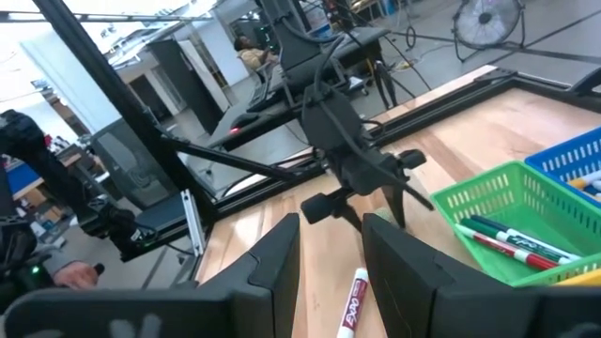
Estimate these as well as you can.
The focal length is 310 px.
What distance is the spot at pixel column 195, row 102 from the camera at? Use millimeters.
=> roughly 4244 millimeters
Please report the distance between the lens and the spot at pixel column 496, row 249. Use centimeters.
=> roughly 34 centimeters
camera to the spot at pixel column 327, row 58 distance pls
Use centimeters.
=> roughly 37 centimeters
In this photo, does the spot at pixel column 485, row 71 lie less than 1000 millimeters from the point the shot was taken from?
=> yes
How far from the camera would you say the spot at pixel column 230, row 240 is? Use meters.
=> roughly 0.63 meters
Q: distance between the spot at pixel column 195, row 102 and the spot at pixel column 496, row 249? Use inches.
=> roughly 173 inches
